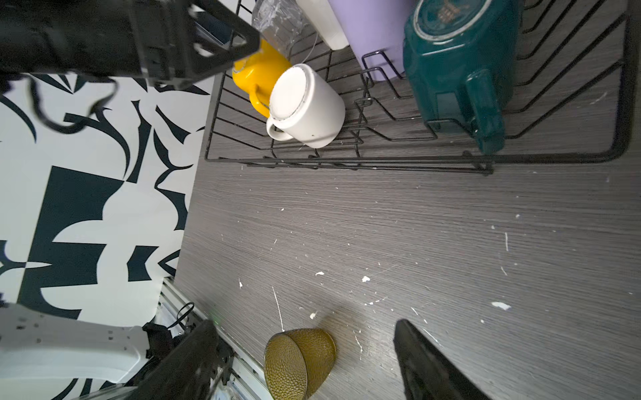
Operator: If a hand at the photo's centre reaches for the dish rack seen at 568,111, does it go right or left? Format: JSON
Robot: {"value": "right"}
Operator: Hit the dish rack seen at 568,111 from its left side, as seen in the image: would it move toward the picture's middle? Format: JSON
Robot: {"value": "no"}
